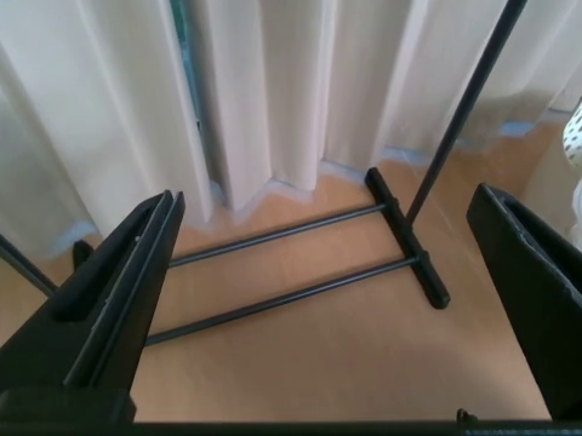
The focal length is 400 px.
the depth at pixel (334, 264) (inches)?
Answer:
About 37.3 in
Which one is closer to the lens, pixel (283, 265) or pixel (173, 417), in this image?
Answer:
Pixel (173, 417)
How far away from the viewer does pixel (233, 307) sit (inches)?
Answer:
About 34.7 in
